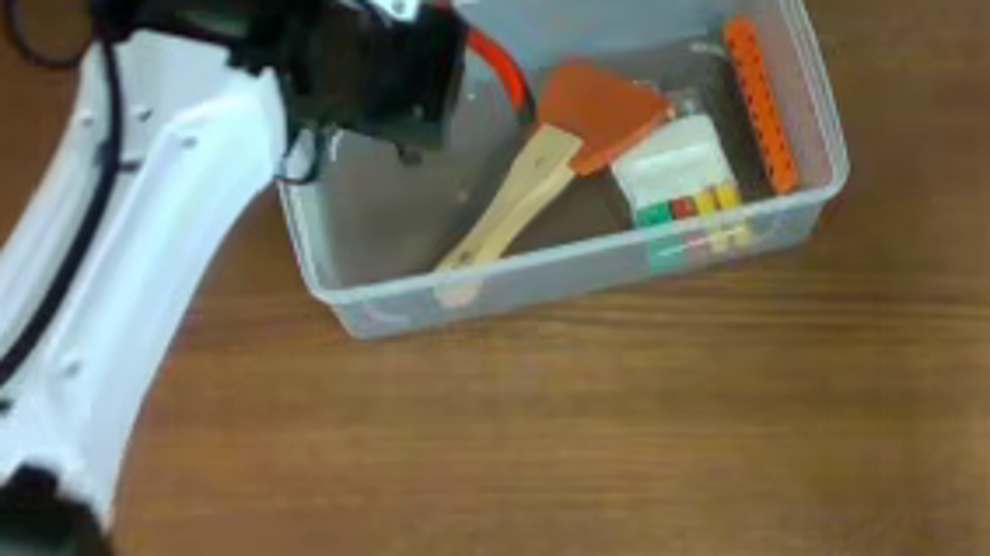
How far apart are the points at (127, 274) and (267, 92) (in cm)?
9.1
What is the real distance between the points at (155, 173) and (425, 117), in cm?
23.9
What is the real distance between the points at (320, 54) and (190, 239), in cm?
9.4
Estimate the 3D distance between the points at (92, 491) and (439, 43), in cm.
33.1
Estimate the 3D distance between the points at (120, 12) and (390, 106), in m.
0.204
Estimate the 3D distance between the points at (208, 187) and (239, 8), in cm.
6.9
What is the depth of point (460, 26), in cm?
74.4
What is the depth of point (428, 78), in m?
0.747
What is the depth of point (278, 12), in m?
0.563
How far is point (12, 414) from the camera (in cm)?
46.2
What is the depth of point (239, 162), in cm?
55.4
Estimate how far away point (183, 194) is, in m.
0.521
